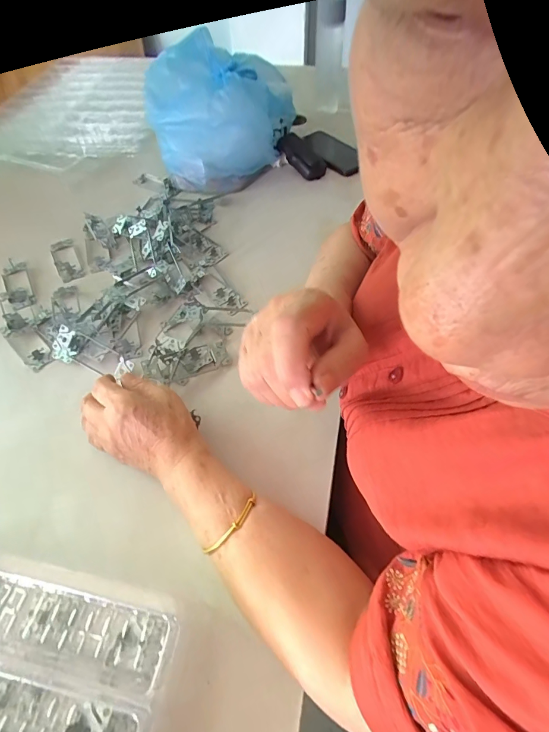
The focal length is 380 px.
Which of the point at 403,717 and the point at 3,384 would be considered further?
the point at 3,384

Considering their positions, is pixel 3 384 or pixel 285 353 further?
pixel 3 384

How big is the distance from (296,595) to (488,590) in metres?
0.150

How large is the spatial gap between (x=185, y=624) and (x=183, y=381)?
0.834 ft

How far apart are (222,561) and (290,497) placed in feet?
0.345

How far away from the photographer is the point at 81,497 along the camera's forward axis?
1.339 ft

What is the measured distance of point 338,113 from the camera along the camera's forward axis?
2.837 feet

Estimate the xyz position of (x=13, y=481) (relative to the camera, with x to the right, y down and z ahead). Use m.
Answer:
(-0.274, 0.121, 0.401)

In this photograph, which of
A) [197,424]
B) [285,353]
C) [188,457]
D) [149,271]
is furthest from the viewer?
[149,271]

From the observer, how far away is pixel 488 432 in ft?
0.664

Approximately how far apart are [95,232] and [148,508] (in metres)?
0.486

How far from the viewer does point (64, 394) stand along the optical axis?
475mm

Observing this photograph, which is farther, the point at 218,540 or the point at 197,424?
the point at 197,424

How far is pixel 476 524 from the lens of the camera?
196 mm

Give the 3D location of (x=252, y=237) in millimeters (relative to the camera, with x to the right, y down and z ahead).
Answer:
(-37, -220, 652)

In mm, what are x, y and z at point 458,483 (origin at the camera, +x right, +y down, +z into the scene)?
(105, 67, 217)

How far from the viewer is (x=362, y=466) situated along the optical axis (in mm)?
283

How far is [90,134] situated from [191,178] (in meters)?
0.342

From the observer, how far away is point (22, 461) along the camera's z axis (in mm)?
412

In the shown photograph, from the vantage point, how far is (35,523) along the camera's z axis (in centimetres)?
38.1

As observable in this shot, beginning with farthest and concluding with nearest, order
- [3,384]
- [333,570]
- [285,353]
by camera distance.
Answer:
1. [3,384]
2. [333,570]
3. [285,353]

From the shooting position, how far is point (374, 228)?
0.407 metres

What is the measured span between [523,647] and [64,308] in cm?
55.9
